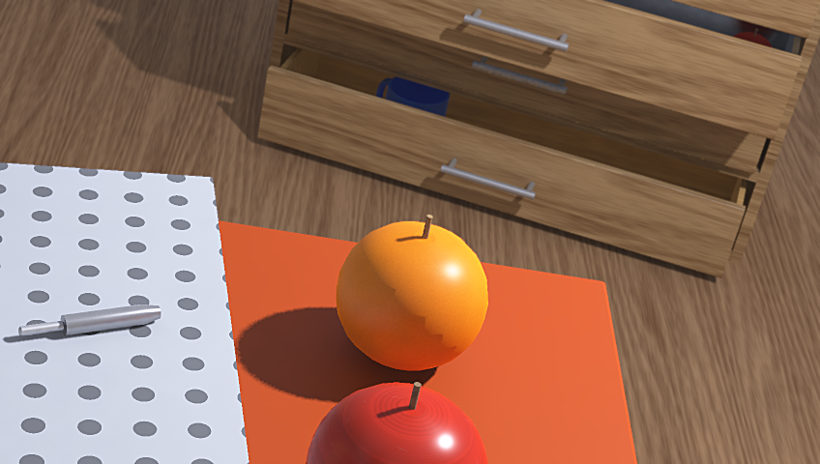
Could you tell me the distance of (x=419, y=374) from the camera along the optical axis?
66.3 centimetres

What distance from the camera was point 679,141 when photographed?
2.13 metres

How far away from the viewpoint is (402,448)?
53.3 cm

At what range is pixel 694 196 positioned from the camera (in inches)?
82.19

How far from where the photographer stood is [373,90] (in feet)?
7.88

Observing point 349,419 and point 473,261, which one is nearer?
point 349,419

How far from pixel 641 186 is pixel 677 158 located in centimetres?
9.0

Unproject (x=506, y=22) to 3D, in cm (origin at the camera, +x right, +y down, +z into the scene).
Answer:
(11.8, -25.7, 195.3)

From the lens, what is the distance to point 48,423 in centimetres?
59.3

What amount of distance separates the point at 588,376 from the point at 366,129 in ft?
4.95

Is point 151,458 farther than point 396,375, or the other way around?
point 396,375

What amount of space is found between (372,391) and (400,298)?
78 millimetres

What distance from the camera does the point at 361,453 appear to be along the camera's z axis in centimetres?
53.4

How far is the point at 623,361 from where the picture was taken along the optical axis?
1.96 m

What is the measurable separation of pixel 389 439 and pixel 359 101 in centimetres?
164.1

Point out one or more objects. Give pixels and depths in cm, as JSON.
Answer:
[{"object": "plug", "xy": [97, 320], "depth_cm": 64.0}]

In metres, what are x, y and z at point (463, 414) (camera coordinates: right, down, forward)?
(0.019, 0.064, 0.558)

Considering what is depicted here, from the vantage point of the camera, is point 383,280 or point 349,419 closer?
point 349,419
